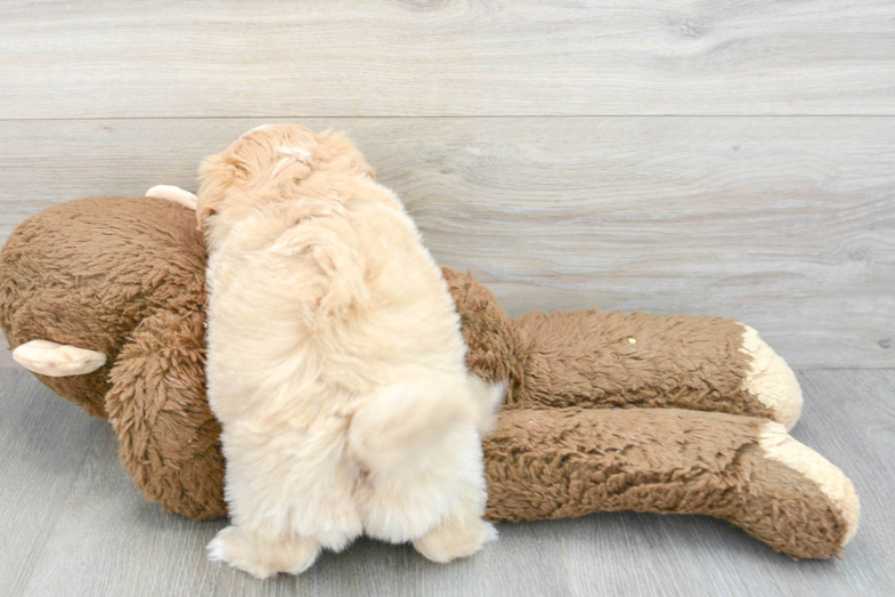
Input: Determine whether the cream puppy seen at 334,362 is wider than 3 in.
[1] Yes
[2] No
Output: [1]
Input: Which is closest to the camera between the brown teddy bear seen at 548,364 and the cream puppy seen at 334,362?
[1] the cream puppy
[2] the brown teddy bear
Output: [1]
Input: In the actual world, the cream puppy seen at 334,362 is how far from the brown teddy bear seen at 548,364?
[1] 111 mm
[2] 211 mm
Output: [2]
